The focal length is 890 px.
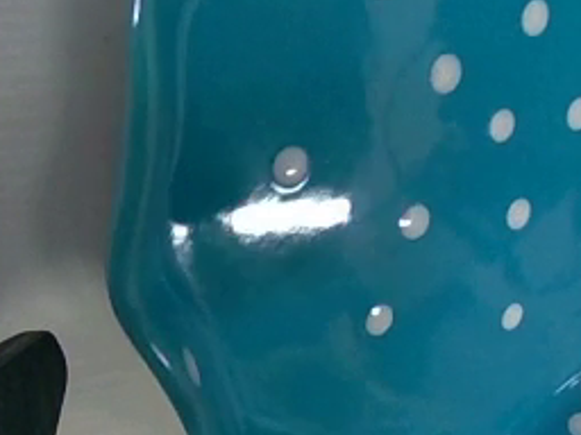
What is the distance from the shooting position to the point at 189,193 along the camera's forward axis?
0.180m

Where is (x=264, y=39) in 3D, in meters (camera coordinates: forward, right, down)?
(0.177, -0.005, -0.035)

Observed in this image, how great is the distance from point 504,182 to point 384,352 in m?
0.052

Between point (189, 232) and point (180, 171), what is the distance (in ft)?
0.044

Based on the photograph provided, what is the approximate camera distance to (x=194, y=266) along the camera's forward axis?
0.186 metres

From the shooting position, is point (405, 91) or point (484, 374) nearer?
point (405, 91)

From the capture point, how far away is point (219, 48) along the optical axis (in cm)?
17.3

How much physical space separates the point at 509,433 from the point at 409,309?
5.5 cm

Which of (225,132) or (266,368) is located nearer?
(225,132)

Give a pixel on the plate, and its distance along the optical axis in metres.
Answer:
[480,100], 0.207 metres

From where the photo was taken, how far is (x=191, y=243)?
0.184 m

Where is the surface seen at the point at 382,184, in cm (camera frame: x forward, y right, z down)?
(20.1, 2.1, -0.7)

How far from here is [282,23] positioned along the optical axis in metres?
0.177

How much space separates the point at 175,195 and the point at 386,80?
2.07 inches

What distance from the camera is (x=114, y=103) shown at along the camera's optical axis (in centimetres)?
17.5

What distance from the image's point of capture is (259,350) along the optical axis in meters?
0.198

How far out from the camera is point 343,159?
0.639 ft

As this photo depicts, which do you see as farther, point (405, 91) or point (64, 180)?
point (405, 91)
